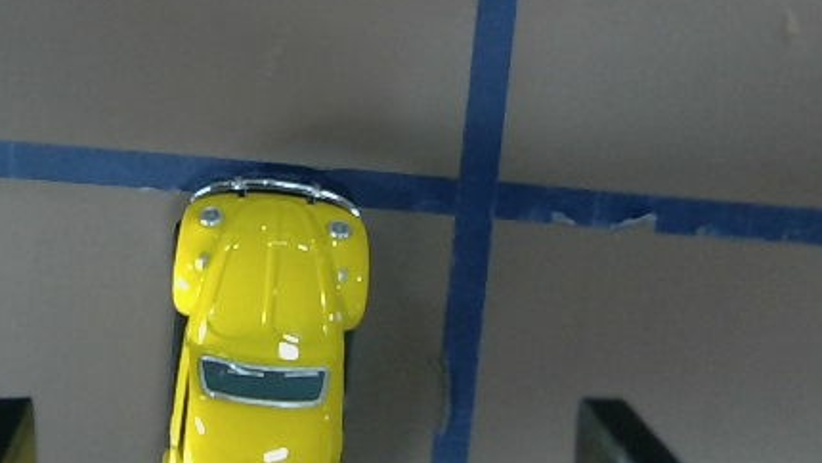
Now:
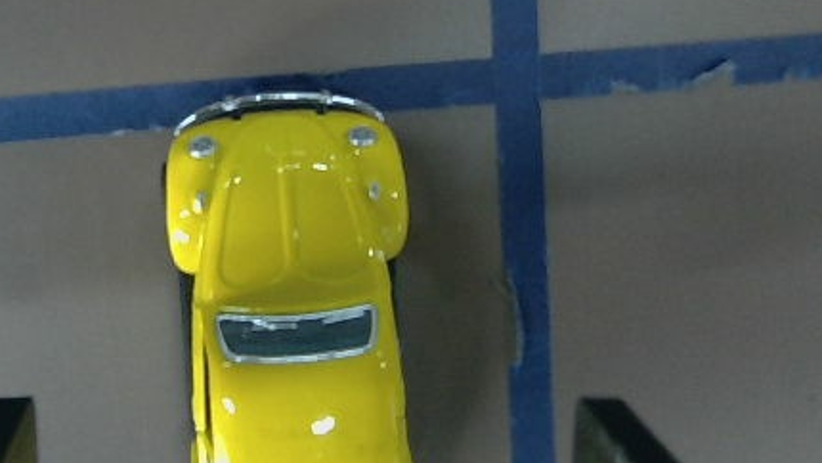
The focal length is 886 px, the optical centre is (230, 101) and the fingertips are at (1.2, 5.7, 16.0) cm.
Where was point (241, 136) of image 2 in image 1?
[243, 212]
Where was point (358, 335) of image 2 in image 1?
[311, 391]
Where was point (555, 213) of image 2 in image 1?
[491, 312]
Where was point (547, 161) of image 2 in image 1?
[491, 269]
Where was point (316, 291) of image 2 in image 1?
[283, 349]
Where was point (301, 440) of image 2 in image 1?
out of view
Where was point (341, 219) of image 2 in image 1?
[312, 292]
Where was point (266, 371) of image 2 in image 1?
[233, 407]
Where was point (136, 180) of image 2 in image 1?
[153, 231]
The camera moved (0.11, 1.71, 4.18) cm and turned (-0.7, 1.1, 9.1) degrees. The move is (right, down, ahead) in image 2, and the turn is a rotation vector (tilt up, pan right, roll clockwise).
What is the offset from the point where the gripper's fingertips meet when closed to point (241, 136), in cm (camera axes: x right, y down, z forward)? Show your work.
Same point in image 1: (243, 212)
Lens distortion: small
Corrected for the turn = (243, 212) rotated by (0.7, -1.1, -9.1) degrees = (243, 199)
Parallax in y = 199 - 136 = 63 px
Pixels from centre = 199 - 101 = 98 px
Depth = (focal length × move down - pixels from centre × move ahead) / parallax = (886 × 1.71 - 98 × 4.18) / 63 = (1515.06 - 409.64) / 63 = 1105.42 / 63 = 17.5 cm
Right of the camera = (x - centre x) × depth / focal length = (241 - 230) × 17.5 / 886 = 0.2 cm
Down from the camera = (y - centre y) × depth / focal length = (136 - 101) × 17.5 / 886 = 0.7 cm
Offset = (right, down, depth) - fingertips = (0.2, 0.7, 17.5) - (1.2, 5.7, 16.0) = (-1.0, -5.0, 1.5) cm
Between the fingers? no
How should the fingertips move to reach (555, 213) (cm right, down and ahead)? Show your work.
Same point in image 1: (491, 312)
Lens distortion: small
Corrected for the turn = (491, 312) rotated by (0.7, -1.1, -9.1) degrees = (501, 257)
Parallax in x = 501 - 555 = -54 px
Pixels from centre = 501 - 230 = 271 px
Depth = (focal length × move right - pixels from centre × move ahead) / parallax = (886 × 0.11 - 271 × 4.18) / (-54) = (97.46 - 1132.78) / (-54) = -1035.32 / (-54) = 19.2 cm
Right of the camera = (x - centre x) × depth / focal length = (555 - 230) × 19.2 / 886 = 7.0 cm
Down from the camera = (y - centre y) × depth / focal length = (213 - 101) × 19.2 / 886 = 2.4 cm
Offset = (right, down, depth) - fingertips = (7.0, 2.4, 19.2) - (1.2, 5.7, 16.0) = (5.8, -3.3, 3.2) cm
Between the fingers? no
